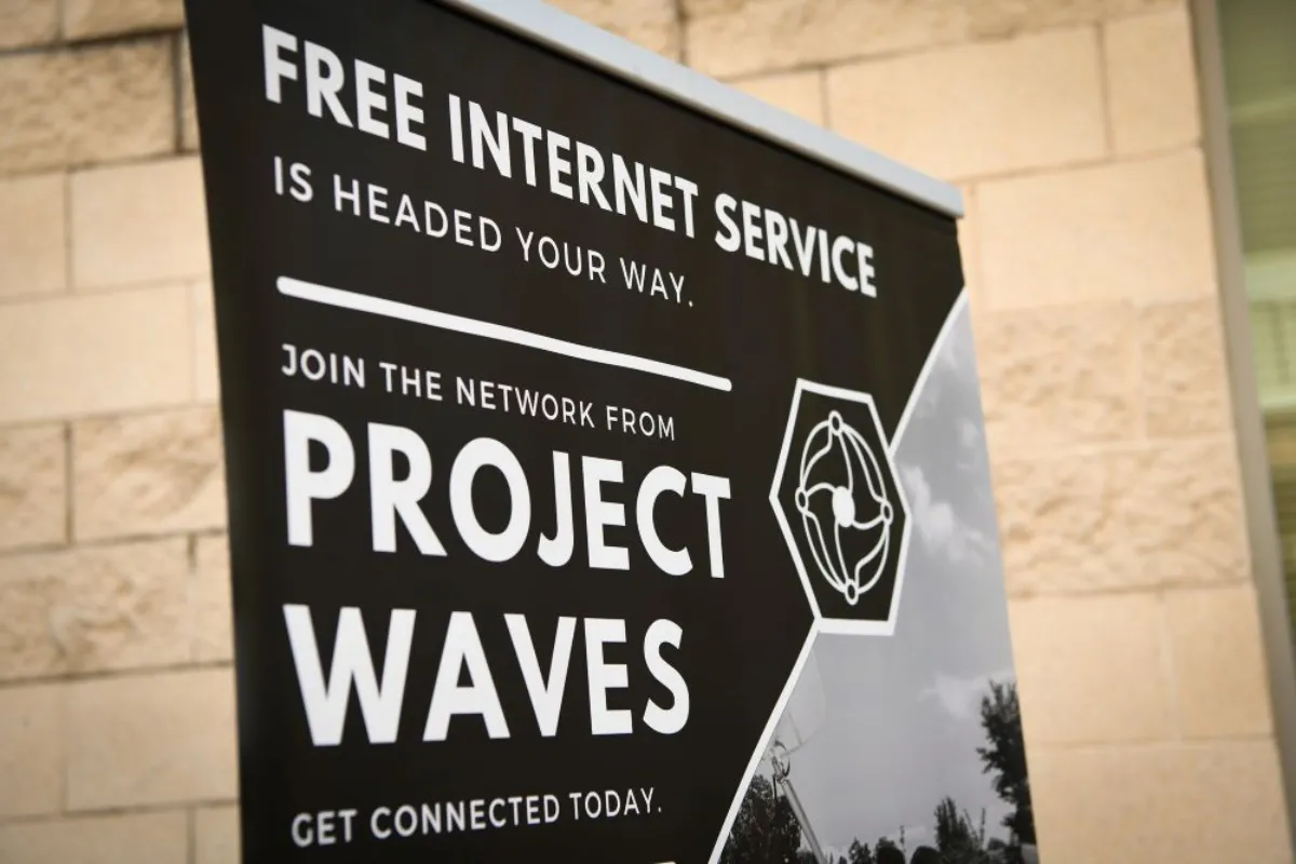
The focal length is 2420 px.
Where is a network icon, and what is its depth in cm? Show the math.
Position in the image: (842, 507)
Endpoints: (829, 414), (858, 599)
Span in pixels = √((858 - 829)² + (599 - 414)²) = 187 px
Real span ≈ 17.3 cm
Depth = focal length · real span / span in pixels = 2420 · 17.3 / 187 = 223.9 cm
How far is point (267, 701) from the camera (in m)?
1.690
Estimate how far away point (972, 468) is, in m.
2.409
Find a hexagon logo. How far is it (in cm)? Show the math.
Position in the image: (842, 511)
Endpoints: (819, 383), (863, 632)
Span in pixels = √((863 - 819)² + (632 - 383)²) = 253 px
Real span ≈ 23.2 cm
Depth = focal length · real span / span in pixels = 2420 · 23.2 / 253 = 221.9 cm
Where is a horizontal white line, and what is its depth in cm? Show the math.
Position in the image: (493, 331)
Endpoints: (274, 284), (730, 385)
Span in pixels = √((730 - 274)² + (385 - 284)²) = 467 px
Real span ≈ 36.2 cm
Depth = focal length · real span / span in pixels = 2420 · 36.2 / 467 = 187.6 cm
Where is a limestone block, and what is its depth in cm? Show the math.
Position in the image: (968, 99)
Endpoints: (828, 110), (1101, 99)
Span in pixels = √((1101 - 828)² + (110 - 99)²) = 273 px
Real span ≈ 37.9 cm
Depth = focal length · real span / span in pixels = 2420 · 37.9 / 273 = 336.0 cm
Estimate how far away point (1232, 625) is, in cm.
316.5
